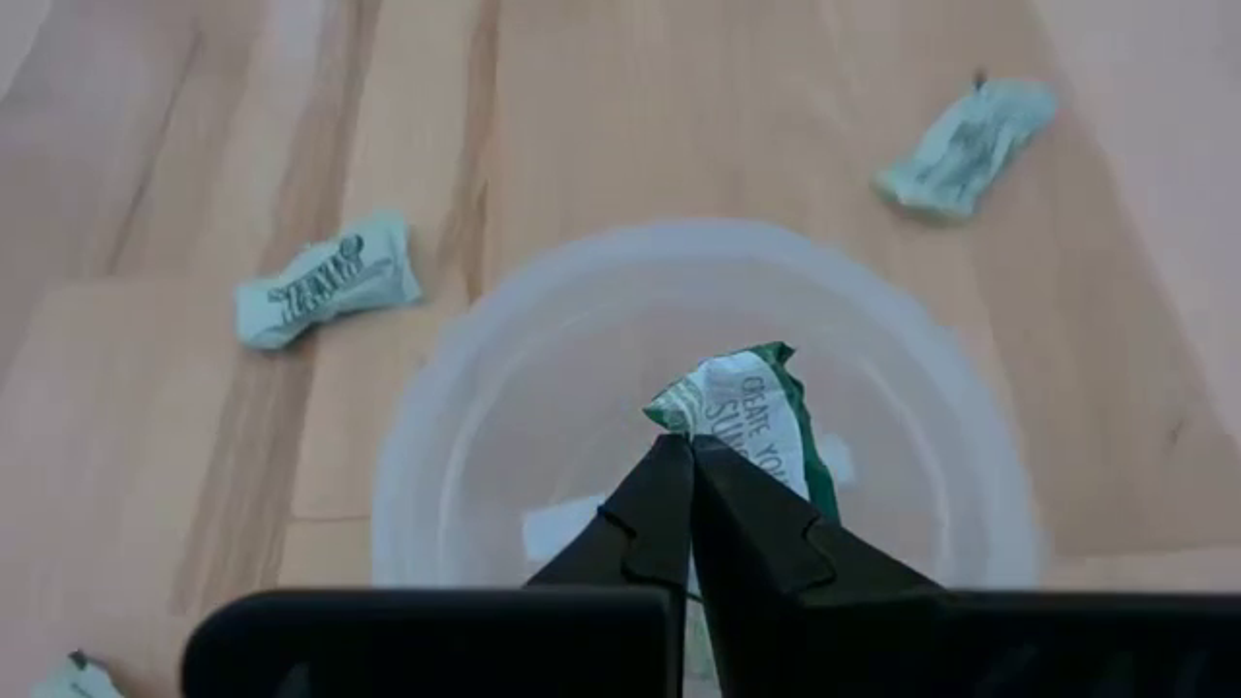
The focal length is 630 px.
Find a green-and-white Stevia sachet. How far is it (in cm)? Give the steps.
Pixel: (351, 274)
Opposite edges: (238, 311), (406, 252)
Span in pixels = √((406 - 238)² + (311 - 252)²) = 178 px
Real span ≈ 5.7 cm
Depth = focal length · real span / span in pixels = 630 · 5.7 / 178 = 20.2 cm
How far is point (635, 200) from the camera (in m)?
0.20
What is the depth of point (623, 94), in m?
0.21
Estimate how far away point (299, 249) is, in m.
0.21
